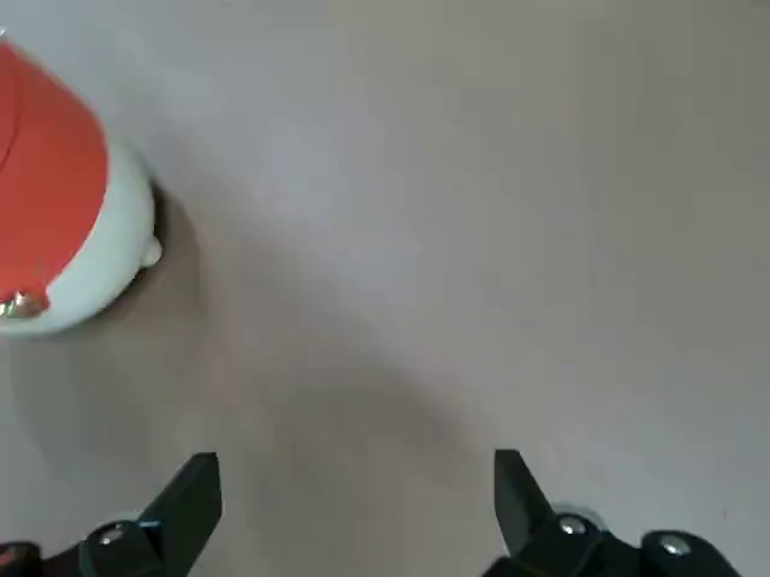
Horizontally, the cooker seen at column 49, row 203 is offset from the gripper to the left.
The cooker seen at column 49, row 203 lies ahead of the gripper tips, along the gripper axis, by 13.2 centimetres.
